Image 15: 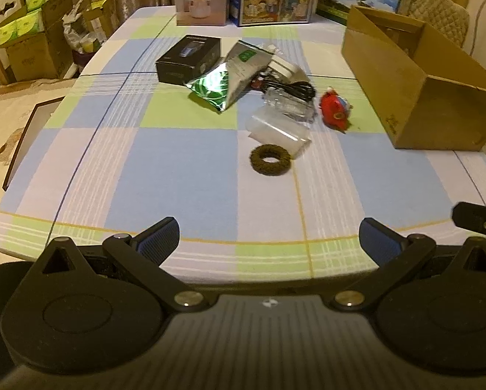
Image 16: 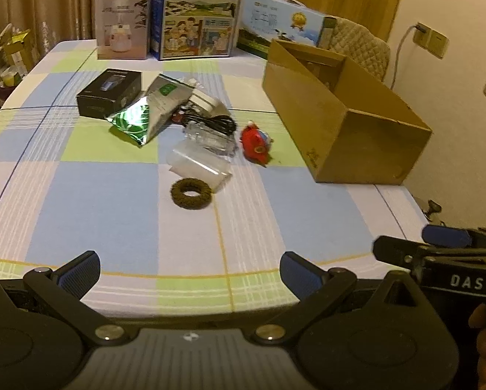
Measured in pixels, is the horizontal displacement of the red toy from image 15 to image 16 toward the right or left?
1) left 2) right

1

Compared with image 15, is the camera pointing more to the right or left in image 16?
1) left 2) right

2

